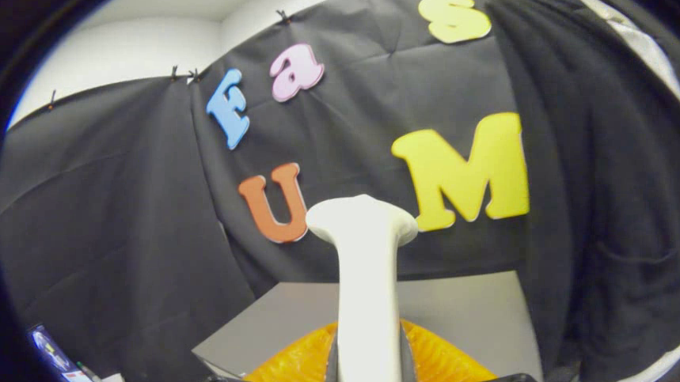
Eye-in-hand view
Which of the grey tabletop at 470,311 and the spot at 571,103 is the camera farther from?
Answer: grey tabletop at 470,311
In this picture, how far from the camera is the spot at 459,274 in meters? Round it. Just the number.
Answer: 0.65
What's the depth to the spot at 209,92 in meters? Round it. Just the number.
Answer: 0.88
